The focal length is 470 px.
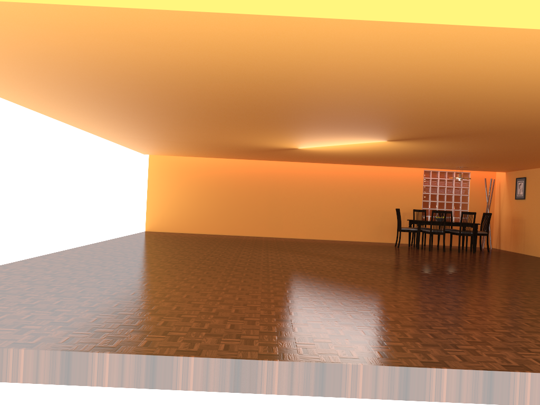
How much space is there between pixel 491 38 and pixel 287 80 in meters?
1.48

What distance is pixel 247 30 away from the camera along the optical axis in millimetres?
2550

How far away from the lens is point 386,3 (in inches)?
91.7

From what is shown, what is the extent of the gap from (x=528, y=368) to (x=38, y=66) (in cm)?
373

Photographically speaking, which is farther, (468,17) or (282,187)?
(282,187)

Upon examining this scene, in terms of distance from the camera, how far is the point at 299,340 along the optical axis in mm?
2694

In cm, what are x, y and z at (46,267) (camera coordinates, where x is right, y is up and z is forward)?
(-234, -68, 489)

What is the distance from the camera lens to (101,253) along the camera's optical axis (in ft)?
20.6

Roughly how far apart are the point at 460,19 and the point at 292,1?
2.77 ft

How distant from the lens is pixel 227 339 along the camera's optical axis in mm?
2636

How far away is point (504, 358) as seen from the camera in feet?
8.32

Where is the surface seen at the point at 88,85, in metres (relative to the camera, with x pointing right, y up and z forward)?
(-1.55, 1.00, 4.00)

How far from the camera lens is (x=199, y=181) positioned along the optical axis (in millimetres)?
10713

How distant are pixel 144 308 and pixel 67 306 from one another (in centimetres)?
52

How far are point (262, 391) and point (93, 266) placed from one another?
3.39 metres

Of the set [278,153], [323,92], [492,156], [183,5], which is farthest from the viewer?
[278,153]

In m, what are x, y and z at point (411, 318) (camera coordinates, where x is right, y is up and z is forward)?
(1.02, -0.84, 3.38)

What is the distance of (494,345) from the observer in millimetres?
2791

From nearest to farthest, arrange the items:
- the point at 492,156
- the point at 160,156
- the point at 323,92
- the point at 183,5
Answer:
the point at 183,5 → the point at 323,92 → the point at 492,156 → the point at 160,156

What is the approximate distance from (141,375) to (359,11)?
2105mm

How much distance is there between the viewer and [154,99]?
4.45 meters

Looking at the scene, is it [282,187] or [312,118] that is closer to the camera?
[312,118]

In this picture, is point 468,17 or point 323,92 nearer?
point 468,17
